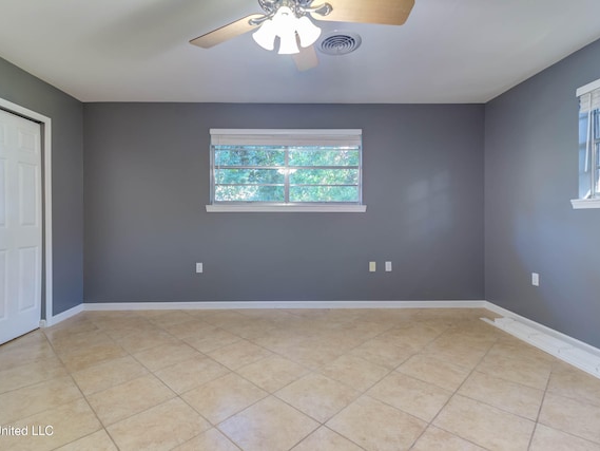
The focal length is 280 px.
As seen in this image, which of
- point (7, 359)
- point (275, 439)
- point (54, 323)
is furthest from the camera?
point (54, 323)

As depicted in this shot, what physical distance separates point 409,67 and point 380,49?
44cm

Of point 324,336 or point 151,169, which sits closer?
point 324,336

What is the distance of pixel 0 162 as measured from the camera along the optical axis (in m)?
2.39

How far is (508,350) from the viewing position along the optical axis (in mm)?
2321

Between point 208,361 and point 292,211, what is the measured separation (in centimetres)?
182

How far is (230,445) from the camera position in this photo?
52.9 inches

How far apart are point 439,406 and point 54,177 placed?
3904mm

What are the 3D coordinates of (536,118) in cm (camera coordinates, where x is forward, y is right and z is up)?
(269, 227, 103)

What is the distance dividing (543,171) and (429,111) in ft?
4.39

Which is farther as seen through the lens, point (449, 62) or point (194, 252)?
point (194, 252)

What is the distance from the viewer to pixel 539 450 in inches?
52.1

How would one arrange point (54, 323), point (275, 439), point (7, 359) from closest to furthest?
point (275, 439) < point (7, 359) < point (54, 323)

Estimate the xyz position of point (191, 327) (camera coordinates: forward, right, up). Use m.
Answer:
(2.79, -1.09, -1.02)

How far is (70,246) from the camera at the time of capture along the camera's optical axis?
3.10 metres

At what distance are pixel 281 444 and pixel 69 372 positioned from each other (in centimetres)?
168

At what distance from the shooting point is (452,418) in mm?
1526

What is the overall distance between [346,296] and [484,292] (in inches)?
66.0

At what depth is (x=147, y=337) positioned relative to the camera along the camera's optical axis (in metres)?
2.56

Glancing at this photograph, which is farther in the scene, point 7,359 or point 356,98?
point 356,98

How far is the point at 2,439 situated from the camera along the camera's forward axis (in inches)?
54.4

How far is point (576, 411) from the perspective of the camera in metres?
1.59

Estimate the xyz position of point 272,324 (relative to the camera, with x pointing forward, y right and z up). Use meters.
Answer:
(2.86, -0.28, -1.02)
